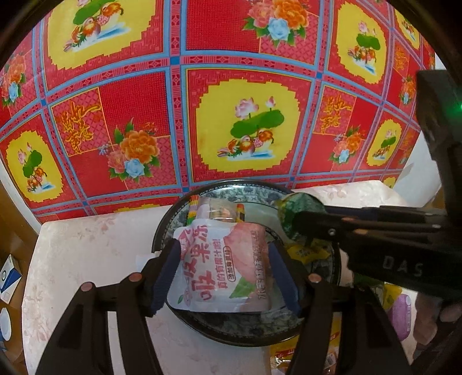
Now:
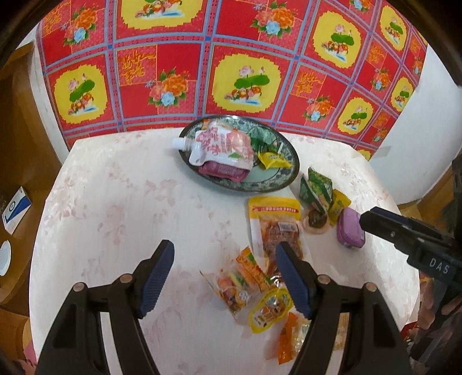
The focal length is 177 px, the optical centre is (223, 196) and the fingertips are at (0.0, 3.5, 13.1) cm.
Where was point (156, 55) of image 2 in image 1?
[101, 104]
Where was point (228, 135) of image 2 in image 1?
[226, 239]
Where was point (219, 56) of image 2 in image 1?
[199, 88]
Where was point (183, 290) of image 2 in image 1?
out of view
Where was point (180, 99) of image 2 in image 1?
[152, 166]
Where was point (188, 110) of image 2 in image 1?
[167, 181]
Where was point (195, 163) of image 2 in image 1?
[178, 305]
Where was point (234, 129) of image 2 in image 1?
[238, 213]
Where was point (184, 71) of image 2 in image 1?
[147, 124]
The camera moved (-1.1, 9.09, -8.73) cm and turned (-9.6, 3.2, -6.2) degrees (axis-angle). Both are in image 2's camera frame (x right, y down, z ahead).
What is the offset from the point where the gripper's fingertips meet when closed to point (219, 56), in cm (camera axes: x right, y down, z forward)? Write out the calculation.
Match in image 1: (199, 88)
Lens distortion: large, but it mostly cancels out here
With the camera's turn undone = (199, 88) rotated by (9.6, -3.2, 6.2) degrees = (200, 38)
Shift in x = 200 - 219 = -19 px
Pixels from centre = 200 - 223 = -23 px
Depth = (focal length · move right - pixels from centre · move ahead) / shift = (177 · (-1.1) - (-23) · (-8.73)) / (-19) = (-194.7 - 200.79) / (-19) = -395.49 / (-19) = 20.8 cm
Right of the camera ≈ -0.6 cm
Down from the camera ≈ -21.6 cm
From the fingertips = (right, down, depth) - fingertips = (-0.6, -21.6, 20.8) - (0.0, 3.5, 13.1) = (-0.6, -25.1, 7.7) cm
Between the fingers? no
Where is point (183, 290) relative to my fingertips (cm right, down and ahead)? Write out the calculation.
Match in image 1: out of view, so can't triangulate
Depth by eye ≈ 13.8 cm
Right of the camera ≈ -3.6 cm
Down from the camera ≈ 8.4 cm
From the fingertips = (right, down, depth) - fingertips = (-3.6, 8.4, 13.8) - (0.0, 3.5, 13.1) = (-3.6, 4.9, 0.7) cm
Between the fingers? no
